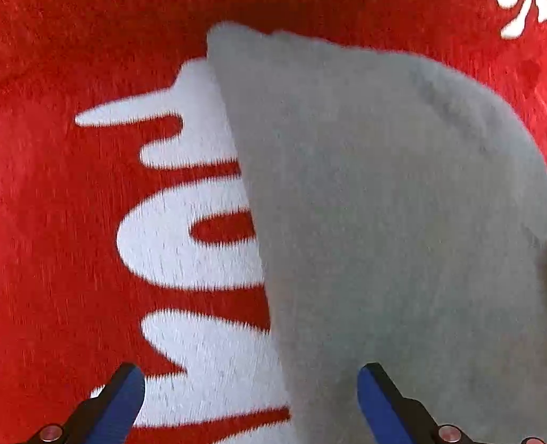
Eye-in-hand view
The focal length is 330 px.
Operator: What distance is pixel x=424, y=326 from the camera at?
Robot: 14 centimeters
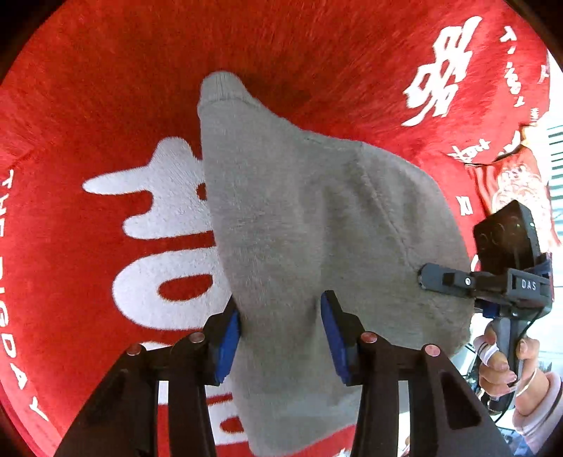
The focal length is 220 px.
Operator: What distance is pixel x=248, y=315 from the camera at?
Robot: 13 centimeters
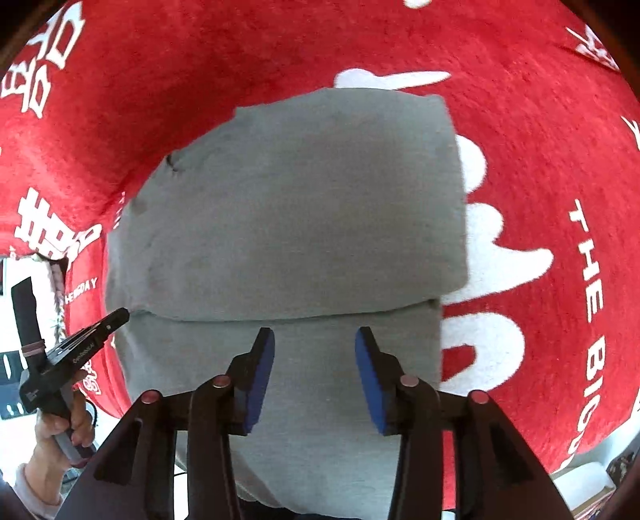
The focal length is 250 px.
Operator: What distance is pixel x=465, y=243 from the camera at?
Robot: 14 centimeters
